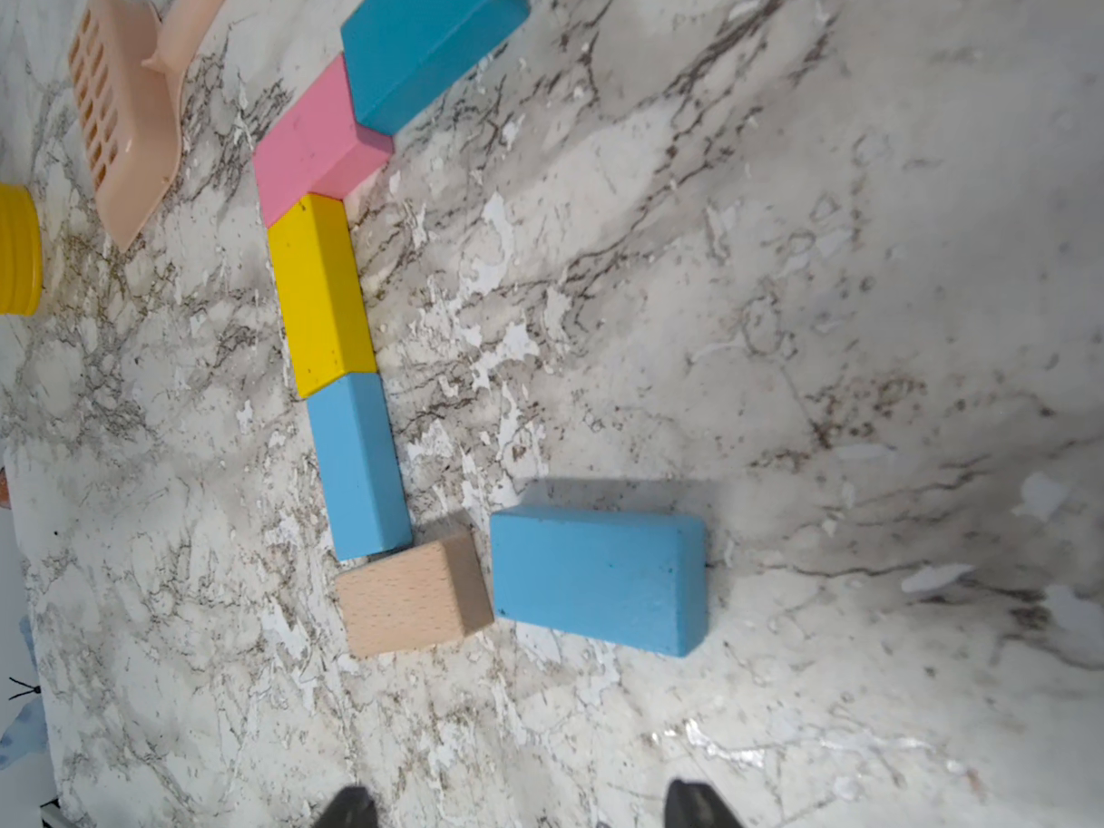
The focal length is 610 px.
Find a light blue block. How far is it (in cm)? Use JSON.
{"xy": [356, 463], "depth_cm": 20.9}
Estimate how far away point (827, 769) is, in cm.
13.6
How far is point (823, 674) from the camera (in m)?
0.134
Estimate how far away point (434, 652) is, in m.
0.215
